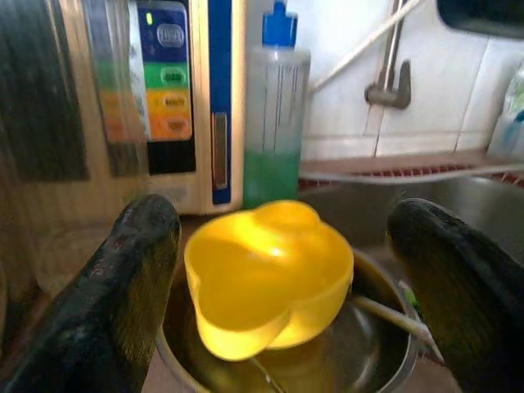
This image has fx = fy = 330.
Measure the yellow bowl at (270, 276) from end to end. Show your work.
Real size ≈ 10.4 cm
Endpoints: (191, 298), (352, 255)
Size in the image = √((352 − 191)² + (298 − 255)²) = 167 px
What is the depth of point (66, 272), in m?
0.243
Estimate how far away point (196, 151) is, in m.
0.294
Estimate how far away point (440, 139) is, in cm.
63.5
